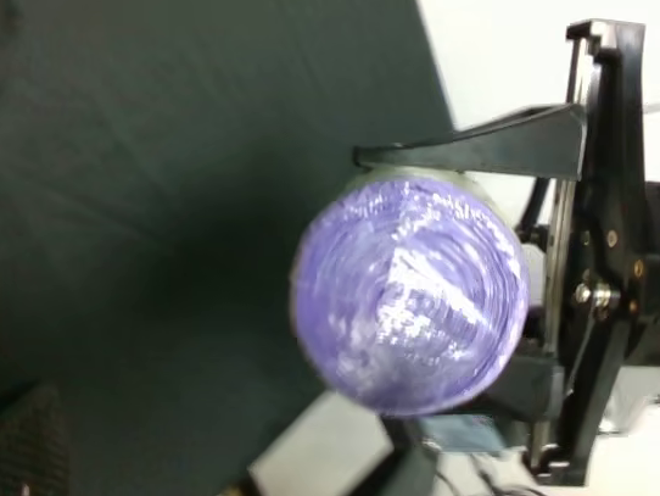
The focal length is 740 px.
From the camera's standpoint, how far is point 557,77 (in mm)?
696

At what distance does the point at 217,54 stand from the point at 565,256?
12.86 inches

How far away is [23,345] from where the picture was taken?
1.234 feet

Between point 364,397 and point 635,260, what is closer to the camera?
point 364,397

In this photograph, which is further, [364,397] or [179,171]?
[179,171]

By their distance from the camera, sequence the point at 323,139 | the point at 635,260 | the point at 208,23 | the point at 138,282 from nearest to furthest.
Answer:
the point at 635,260, the point at 138,282, the point at 208,23, the point at 323,139

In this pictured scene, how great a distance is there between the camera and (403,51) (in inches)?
28.40

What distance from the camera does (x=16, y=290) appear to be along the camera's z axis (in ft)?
1.23

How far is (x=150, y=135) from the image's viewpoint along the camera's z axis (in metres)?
0.46

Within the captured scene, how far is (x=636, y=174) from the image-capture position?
8.90 inches

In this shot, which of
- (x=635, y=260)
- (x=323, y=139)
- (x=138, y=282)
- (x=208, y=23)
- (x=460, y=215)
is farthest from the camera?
(x=323, y=139)

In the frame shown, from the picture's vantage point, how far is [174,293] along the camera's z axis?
461mm

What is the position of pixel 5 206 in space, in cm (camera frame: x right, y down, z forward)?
(-16.2, -2.1, 37.5)

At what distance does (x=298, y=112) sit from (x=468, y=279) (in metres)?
0.41

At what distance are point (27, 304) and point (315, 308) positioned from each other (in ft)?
0.78

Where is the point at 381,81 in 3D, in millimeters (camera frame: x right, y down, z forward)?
(48, -155, 684)

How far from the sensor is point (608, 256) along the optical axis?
239 mm

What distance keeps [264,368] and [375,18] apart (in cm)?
35.1

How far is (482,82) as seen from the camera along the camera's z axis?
73.9 cm

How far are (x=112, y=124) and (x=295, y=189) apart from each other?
171 millimetres

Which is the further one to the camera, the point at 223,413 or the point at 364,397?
the point at 223,413

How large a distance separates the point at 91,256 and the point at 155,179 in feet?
0.22

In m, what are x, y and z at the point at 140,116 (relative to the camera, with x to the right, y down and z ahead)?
(-0.115, -0.080, 0.450)
